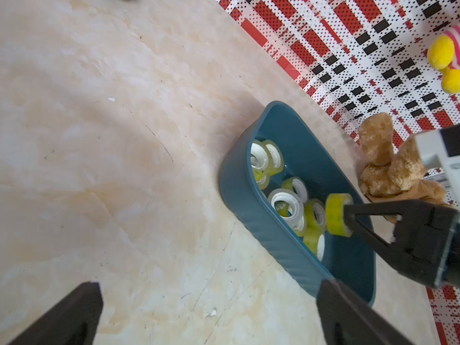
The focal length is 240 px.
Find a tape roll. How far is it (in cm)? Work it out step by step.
Location: (276, 167)
Endpoints: (270, 140), (277, 173)
Span in the image = √((277 - 270)² + (173 - 140)²) = 34 px
Physical span ≈ 4.8 cm
Depth = focal length · physical span / span in the image = 240 · 4.8 / 34 = 33.9 cm
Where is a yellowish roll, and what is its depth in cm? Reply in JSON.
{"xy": [339, 199], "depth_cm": 28.9}
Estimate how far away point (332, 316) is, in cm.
8.7
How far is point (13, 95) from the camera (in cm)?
18.9
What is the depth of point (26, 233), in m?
0.164
